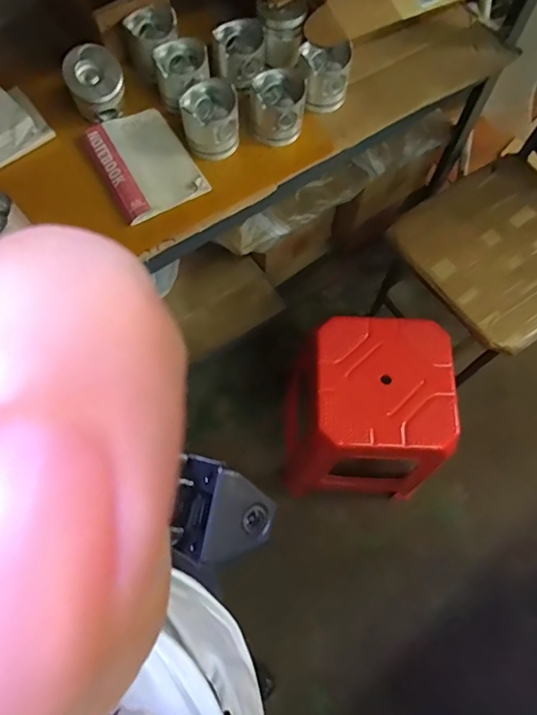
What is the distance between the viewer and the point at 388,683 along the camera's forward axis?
1.161 meters

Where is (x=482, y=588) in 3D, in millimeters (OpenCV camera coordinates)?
(576, 623, 1283)

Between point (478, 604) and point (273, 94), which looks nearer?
point (273, 94)

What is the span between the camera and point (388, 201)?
1.246 metres

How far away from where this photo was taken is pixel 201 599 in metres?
0.417

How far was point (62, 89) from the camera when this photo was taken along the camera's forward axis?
0.851 metres

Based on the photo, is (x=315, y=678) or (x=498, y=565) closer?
(x=315, y=678)

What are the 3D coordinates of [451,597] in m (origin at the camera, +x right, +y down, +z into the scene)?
(0.489, 0.641, 1.275)

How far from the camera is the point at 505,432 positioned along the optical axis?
146.4 cm

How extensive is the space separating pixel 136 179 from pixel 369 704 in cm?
125.2

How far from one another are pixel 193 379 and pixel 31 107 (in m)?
0.740

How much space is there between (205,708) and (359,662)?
39.58 inches

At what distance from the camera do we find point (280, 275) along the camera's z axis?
1.340 metres

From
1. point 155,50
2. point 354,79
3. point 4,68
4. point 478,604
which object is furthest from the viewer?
point 478,604

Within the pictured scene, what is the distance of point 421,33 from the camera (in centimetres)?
93.0

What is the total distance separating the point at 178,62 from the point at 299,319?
745 mm

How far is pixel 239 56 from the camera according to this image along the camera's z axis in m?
0.807

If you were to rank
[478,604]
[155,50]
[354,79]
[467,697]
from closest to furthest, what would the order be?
[155,50] → [354,79] → [467,697] → [478,604]

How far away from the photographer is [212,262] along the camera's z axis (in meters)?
1.274

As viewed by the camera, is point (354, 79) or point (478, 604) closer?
point (354, 79)

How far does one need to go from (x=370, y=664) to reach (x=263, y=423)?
64.2cm

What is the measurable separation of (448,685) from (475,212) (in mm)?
1119

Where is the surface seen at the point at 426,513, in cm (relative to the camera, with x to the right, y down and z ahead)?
(46.1, 45.7, 139.3)
